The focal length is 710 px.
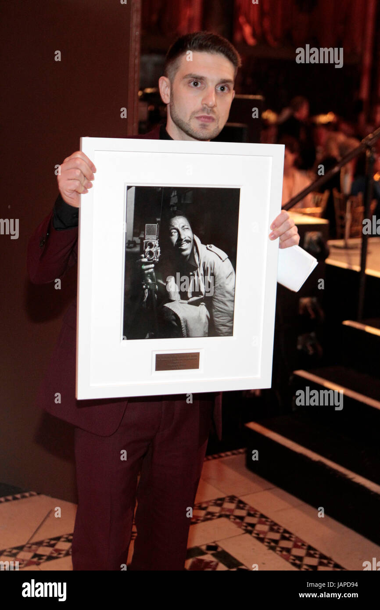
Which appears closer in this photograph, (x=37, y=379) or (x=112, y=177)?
(x=112, y=177)

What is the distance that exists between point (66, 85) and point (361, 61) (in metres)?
10.7

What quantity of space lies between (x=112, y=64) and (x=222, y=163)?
1.32 meters

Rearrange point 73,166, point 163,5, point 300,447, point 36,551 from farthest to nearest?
point 163,5, point 300,447, point 36,551, point 73,166

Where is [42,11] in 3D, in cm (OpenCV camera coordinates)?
(-60, -120, 291)

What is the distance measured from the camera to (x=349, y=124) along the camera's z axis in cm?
1226

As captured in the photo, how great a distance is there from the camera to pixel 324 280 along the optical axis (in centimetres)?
482

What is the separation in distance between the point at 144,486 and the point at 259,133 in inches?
100

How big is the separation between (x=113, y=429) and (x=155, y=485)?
0.31 metres

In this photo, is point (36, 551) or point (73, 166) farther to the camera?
point (36, 551)

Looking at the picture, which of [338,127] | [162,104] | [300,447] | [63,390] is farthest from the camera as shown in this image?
[338,127]

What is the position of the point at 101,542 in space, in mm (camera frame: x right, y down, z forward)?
(-255, 682, 2045)

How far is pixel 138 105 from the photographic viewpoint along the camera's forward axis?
9.55 ft

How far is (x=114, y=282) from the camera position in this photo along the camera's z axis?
1679 millimetres

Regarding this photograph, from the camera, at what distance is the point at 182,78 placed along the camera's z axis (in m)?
1.90

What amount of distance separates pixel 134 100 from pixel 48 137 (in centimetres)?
43

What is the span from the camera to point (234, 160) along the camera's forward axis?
5.66ft

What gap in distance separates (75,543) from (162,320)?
0.81m

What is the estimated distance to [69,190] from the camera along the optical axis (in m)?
1.62

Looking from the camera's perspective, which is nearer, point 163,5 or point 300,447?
point 300,447

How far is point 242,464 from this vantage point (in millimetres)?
3934

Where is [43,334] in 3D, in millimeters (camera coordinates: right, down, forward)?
(-659, 133, 3209)

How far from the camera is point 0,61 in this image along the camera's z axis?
10.2 feet
